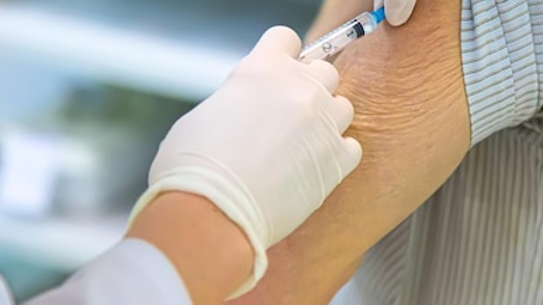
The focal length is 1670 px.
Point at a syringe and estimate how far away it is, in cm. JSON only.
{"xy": [342, 35], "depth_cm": 94.2}
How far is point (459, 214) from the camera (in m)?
0.987
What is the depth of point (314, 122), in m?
0.852
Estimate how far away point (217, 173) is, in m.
0.804
